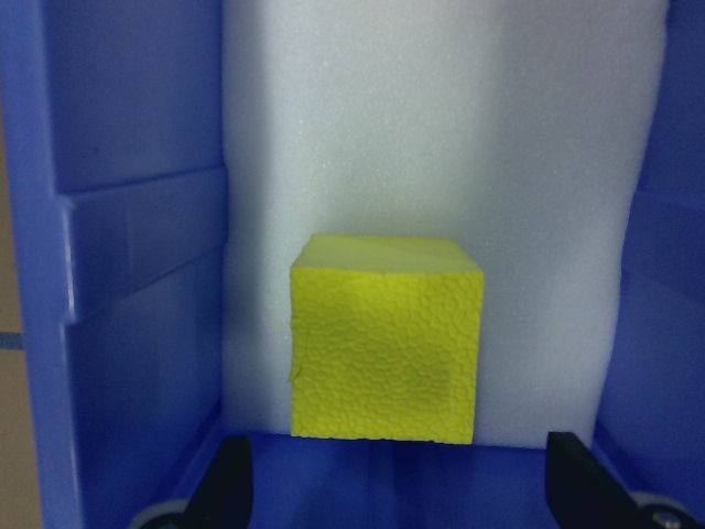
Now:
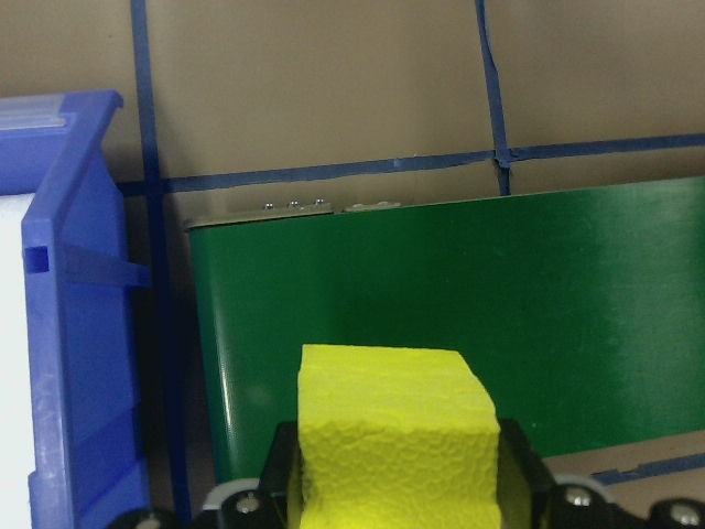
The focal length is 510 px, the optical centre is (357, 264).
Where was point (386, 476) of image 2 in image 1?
moved
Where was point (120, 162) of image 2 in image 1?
out of view
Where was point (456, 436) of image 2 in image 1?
moved
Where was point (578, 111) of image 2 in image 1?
out of view
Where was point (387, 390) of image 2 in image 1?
moved
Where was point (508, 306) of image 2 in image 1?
out of view
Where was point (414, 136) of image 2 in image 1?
out of view
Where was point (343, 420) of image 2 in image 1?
moved
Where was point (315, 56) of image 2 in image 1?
out of view
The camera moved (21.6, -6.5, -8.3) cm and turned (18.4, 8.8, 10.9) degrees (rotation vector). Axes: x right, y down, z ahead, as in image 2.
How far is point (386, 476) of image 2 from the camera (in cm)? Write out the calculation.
Match in image 1: it moved, so can't triangulate
Depth ≈ 14.6 cm
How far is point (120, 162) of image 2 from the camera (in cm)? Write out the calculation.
Match in image 1: out of view, so can't triangulate
Depth ≈ 33.7 cm
